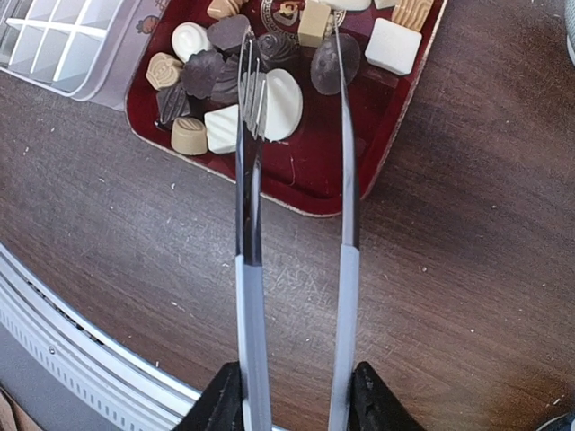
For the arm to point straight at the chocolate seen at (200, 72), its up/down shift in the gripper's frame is 9.8 centimeters up.
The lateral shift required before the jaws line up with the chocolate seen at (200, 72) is 5.5 centimeters to the left.
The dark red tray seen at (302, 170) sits 11.8 centimeters from the gripper's fingertips.
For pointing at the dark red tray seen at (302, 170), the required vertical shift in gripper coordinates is up.
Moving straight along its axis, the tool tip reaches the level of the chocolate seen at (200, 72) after 11.8 centimeters.
